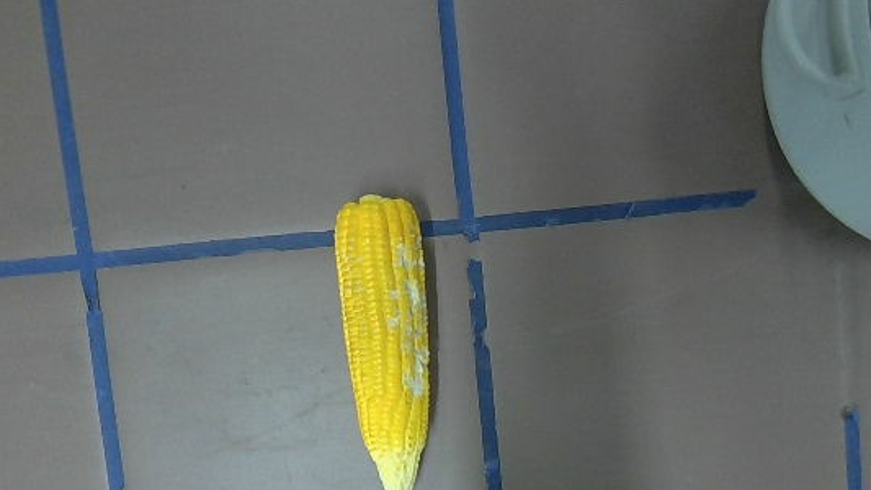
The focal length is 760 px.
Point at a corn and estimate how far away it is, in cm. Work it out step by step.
Location: (378, 229)
Opposite edges: (346, 351), (428, 343)
Span in pixels = √((428 - 346)² + (351 - 343)²) = 82 px
Real span ≈ 4.9 cm
Depth = focal length × real span / span in pixels = 760 × 4.9 / 82 = 45.4 cm
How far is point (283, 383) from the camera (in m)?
0.490
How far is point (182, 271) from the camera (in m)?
0.480
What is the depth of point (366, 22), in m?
0.470
